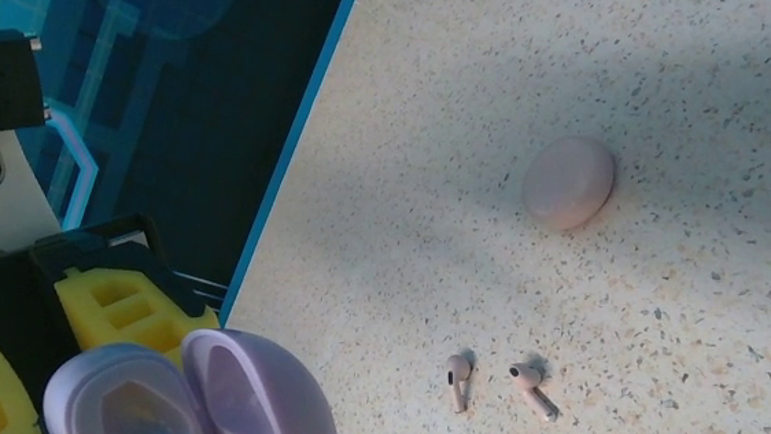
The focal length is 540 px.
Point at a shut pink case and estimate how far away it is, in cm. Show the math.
Position in the image: (570, 181)
Edge pixels: (534, 217), (604, 146)
Apparent span = sqrt((604 - 534)^2 + (217 - 146)^2) = 100 px
True span: about 4.7 cm
Depth = focal length * true span / apparent span = 540 * 4.7 / 100 = 25.4 cm
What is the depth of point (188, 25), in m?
0.646
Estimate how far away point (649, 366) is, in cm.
22.6
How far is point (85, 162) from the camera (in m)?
0.648
